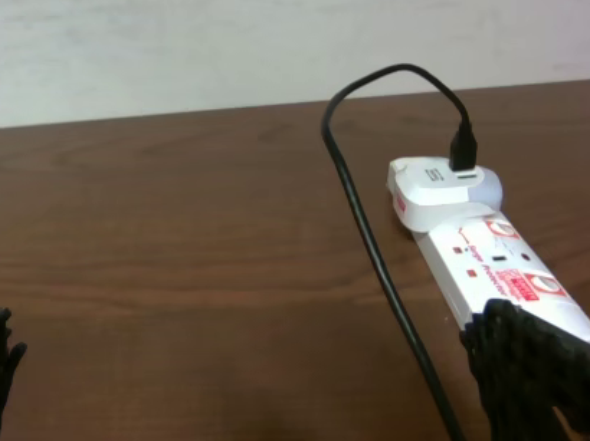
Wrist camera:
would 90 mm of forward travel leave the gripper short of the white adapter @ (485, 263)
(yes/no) Yes.
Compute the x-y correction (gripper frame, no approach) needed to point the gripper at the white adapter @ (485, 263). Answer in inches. 6.5 in to the right / 4.1 in down.
